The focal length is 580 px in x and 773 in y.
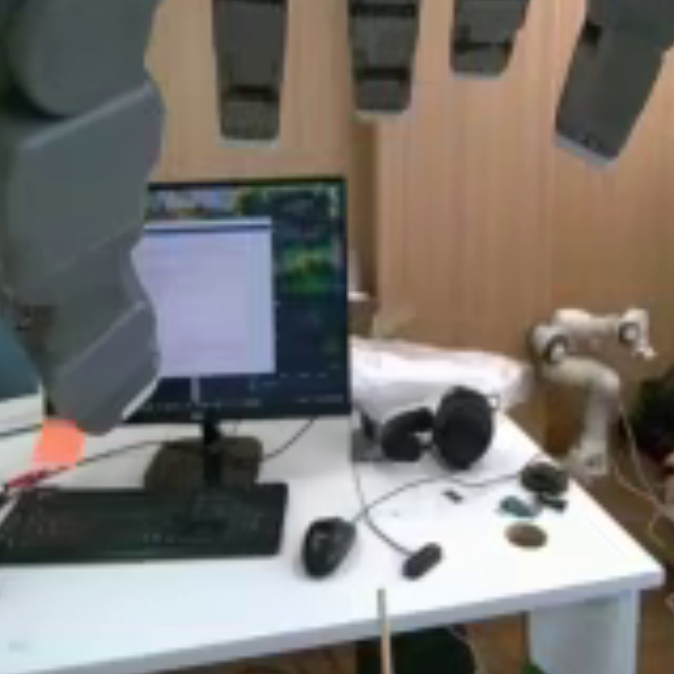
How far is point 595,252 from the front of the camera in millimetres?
2851

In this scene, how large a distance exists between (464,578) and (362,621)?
0.497 ft

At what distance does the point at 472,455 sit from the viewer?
104.3cm

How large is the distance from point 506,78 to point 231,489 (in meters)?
2.200

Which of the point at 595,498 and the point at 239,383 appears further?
the point at 595,498

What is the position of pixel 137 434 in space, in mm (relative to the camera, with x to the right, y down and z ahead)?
(-408, 149, 1214)

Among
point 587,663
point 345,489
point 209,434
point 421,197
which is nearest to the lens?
point 587,663

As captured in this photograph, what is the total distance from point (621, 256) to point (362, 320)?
1.430m

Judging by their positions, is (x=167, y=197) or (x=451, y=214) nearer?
(x=167, y=197)

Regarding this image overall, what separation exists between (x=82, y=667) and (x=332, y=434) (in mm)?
596

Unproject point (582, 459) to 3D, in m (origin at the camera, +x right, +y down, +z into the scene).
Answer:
(1.144, 0.430, 2.699)

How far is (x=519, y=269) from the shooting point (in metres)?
2.755

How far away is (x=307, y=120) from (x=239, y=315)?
5.955 feet

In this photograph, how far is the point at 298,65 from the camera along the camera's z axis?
2.652 metres

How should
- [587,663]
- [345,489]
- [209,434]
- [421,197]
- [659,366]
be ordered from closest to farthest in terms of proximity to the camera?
[587,663]
[345,489]
[209,434]
[421,197]
[659,366]

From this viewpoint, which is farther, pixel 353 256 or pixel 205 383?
pixel 353 256

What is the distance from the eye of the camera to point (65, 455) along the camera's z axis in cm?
100.0

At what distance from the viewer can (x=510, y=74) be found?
2631 mm

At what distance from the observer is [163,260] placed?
1.029 meters

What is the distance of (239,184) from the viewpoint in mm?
1021

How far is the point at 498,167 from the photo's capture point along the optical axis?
2673 millimetres

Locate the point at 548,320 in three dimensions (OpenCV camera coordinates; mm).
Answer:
(1027, -63, 2787)

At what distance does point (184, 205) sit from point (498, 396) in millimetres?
657
